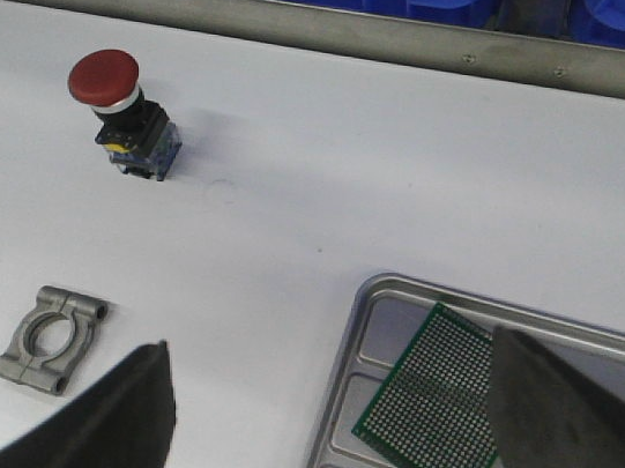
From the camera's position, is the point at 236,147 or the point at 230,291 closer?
the point at 230,291

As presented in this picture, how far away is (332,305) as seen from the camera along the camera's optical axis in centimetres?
30.8

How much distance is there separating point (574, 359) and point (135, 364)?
23.9 centimetres

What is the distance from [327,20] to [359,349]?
224 mm

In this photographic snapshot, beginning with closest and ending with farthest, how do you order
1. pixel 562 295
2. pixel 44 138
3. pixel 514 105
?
pixel 562 295
pixel 514 105
pixel 44 138

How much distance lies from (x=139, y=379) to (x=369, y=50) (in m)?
0.340

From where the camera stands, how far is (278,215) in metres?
0.341

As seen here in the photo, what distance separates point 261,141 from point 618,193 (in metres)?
0.216

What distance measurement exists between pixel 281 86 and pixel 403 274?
6.50 inches

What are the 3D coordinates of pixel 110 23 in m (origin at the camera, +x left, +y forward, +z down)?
(0.157, 0.445, -0.163)

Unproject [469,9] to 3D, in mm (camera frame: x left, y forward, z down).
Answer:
(-98, 354, -140)

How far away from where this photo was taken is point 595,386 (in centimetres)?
8.9

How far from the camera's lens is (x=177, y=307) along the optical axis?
317mm

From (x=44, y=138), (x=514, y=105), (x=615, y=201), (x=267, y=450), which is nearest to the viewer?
(x=267, y=450)

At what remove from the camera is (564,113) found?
1.162 feet

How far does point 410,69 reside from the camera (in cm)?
38.7

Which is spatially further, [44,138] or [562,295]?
[44,138]

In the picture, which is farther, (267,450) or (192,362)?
(192,362)

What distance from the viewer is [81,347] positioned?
0.992ft

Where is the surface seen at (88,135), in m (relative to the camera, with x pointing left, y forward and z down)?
(0.152, 0.389, -0.067)

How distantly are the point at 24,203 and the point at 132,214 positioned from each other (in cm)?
7.3

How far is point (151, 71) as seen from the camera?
1.360ft

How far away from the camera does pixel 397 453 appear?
26.4 cm
